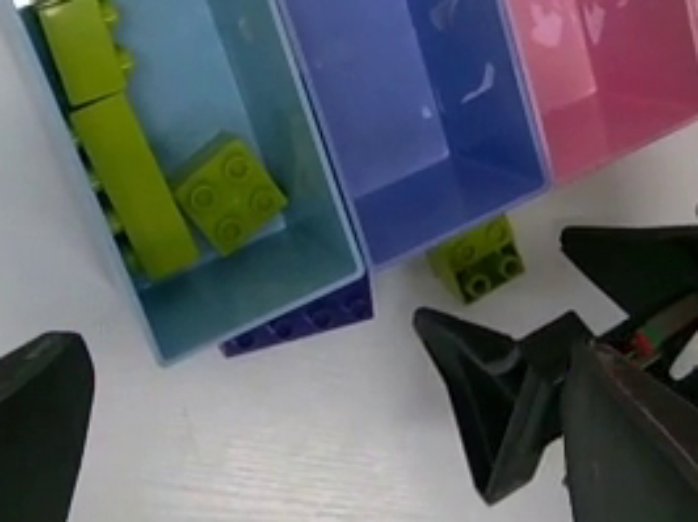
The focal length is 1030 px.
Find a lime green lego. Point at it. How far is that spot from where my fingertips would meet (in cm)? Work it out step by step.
Where the fingertips would meet: at (312, 361), depth ~ 14.9 cm
Lime green lego: at (229, 195), depth ~ 37.1 cm
Ahead = object depth - fingertip depth = 37.1 - 14.9 = 22.2 cm
Right of the fingertips ~ -3.9 cm
Down from the fingertips ~ -3.5 cm
Distance = sqrt(ahead**2 + right**2 + down**2) = sqrt(22.2**2 + (-3.9)**2 + (-3.5)**2) = 22.8 cm
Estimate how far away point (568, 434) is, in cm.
14.1
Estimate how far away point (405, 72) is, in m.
0.408
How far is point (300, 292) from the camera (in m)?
0.339
